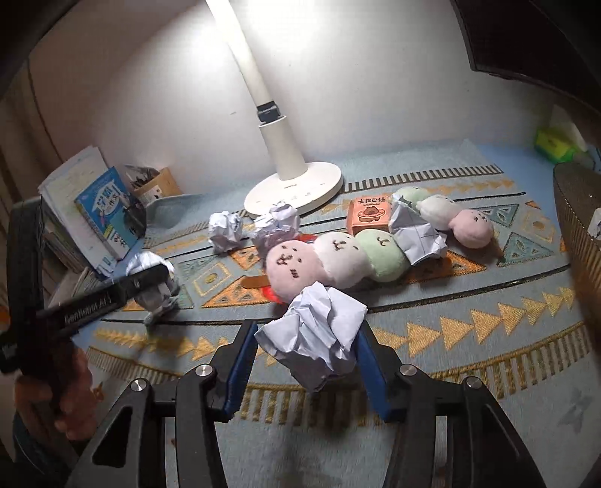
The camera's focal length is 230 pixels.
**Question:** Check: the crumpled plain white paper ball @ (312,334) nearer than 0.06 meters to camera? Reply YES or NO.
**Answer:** NO

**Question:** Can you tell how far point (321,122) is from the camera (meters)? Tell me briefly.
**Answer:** Depth: 0.337 meters.

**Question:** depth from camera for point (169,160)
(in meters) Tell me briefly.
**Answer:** The depth is 0.404 meters.

